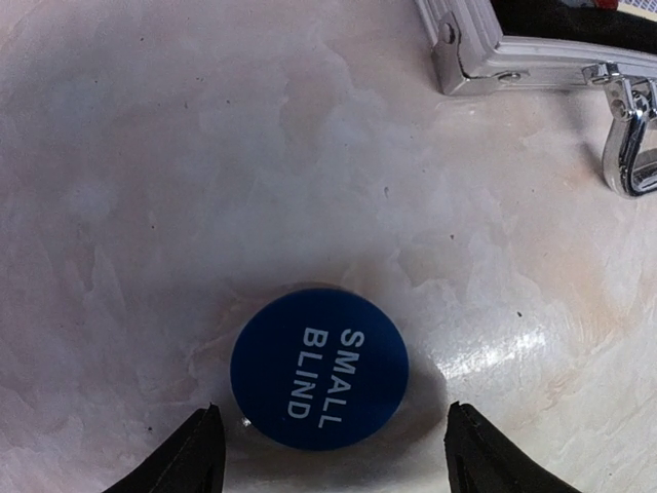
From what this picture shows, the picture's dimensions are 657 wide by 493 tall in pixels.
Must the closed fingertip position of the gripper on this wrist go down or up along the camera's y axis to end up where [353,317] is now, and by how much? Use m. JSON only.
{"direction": "up", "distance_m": 0.032}

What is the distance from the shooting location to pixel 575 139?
9.9 centimetres

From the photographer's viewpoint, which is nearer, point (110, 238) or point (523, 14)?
point (523, 14)

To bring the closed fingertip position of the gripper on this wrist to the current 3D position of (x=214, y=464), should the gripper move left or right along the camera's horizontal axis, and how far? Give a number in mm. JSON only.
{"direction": "left", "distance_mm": 33}

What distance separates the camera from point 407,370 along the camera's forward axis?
97mm

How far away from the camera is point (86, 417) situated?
0.094m

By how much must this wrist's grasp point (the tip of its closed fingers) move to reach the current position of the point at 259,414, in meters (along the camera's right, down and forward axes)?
(-0.021, -0.004, -0.001)

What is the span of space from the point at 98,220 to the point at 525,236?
0.417 feet

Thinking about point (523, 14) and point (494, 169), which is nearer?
point (523, 14)

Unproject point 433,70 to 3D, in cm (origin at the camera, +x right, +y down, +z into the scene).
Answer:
(3.0, -5.2, 9.5)

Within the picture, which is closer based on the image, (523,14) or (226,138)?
(523,14)

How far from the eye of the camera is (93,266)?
91 mm

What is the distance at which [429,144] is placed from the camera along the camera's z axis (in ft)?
0.314

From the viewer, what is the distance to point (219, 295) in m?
0.094

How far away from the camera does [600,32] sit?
0.062 m

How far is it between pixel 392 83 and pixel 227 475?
0.129 m

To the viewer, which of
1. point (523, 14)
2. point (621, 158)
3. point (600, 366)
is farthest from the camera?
point (600, 366)

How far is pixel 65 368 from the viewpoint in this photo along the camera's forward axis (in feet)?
0.303

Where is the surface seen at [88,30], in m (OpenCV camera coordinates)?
(-0.080, -0.072, 0.086)

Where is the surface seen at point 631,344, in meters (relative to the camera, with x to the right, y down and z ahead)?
(0.120, 0.039, 0.106)

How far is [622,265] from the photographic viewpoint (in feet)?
0.338

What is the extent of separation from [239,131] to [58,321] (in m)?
0.083

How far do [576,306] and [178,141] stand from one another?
0.135m

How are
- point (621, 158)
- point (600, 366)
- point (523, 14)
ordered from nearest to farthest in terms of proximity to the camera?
point (523, 14) → point (621, 158) → point (600, 366)

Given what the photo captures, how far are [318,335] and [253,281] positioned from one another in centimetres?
2.2

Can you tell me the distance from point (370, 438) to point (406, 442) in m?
0.012

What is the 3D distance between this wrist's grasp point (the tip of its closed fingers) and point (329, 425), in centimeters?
0.2
